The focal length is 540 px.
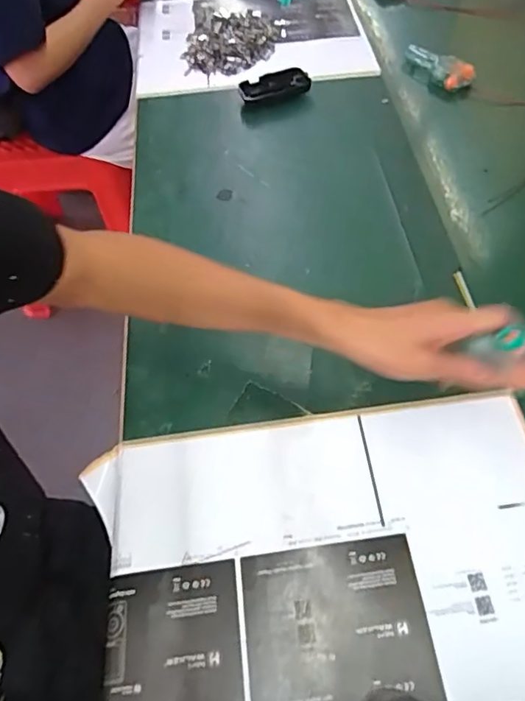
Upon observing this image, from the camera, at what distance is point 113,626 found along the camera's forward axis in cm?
47.0

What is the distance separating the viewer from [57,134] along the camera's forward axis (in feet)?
3.63

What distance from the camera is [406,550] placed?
0.48 metres

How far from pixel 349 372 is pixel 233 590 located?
231 millimetres

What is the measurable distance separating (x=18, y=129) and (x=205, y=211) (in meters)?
0.61

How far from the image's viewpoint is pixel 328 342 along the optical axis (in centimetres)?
46.1

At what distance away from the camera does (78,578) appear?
52.7 cm

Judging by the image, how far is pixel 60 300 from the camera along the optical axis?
49.6 centimetres

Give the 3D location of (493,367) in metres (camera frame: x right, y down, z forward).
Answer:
(0.196, 0.011, 0.453)

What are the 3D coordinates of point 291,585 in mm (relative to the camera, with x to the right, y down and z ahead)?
(26, 192, 476)

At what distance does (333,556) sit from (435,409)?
0.562 ft

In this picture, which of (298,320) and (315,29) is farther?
(315,29)

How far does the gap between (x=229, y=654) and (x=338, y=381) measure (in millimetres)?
258

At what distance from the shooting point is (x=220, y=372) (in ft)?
1.92

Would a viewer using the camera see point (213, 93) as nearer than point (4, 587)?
No

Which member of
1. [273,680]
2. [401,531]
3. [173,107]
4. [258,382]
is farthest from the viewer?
[173,107]

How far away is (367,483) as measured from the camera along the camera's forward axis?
51.3 centimetres

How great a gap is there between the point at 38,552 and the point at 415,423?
35.7cm

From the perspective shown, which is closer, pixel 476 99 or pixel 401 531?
pixel 401 531

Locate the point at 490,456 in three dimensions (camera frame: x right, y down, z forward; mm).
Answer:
(213, 95, 510)

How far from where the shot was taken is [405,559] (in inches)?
18.91

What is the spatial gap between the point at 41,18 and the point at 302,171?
528 mm

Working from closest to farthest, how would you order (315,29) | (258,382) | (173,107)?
1. (258,382)
2. (173,107)
3. (315,29)
